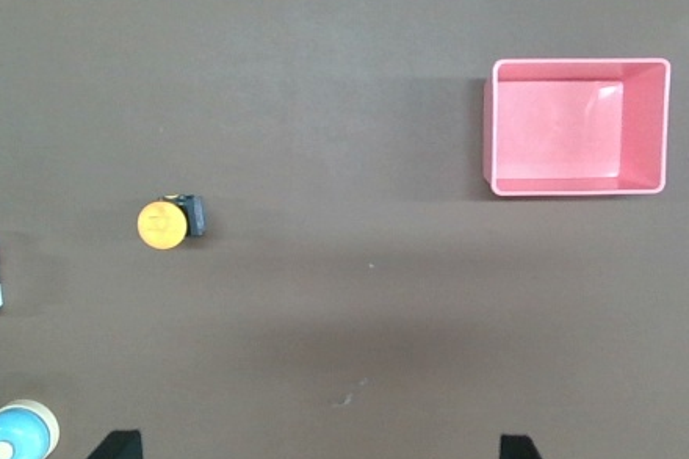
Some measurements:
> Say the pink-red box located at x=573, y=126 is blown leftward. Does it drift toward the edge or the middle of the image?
The middle.
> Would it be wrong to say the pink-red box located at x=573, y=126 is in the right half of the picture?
No.
